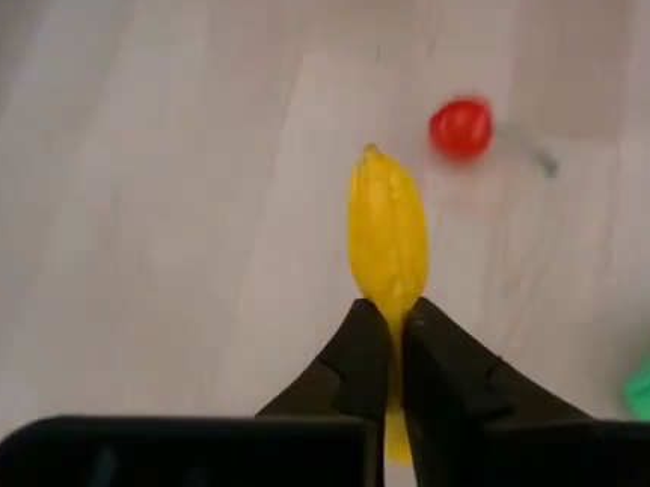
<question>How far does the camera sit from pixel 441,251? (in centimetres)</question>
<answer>The camera is 19.3cm from pixel 441,251.</answer>
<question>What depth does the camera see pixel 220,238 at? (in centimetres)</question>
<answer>20.2cm or so.</answer>
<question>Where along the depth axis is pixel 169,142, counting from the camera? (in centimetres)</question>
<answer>That's 21.4cm.</answer>
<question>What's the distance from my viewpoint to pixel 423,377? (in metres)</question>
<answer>It's roughly 0.072m from the lens.</answer>
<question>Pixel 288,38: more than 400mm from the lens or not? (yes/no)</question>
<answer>no</answer>
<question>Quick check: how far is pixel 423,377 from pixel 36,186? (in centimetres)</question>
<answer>The distance is about 20.6cm.</answer>
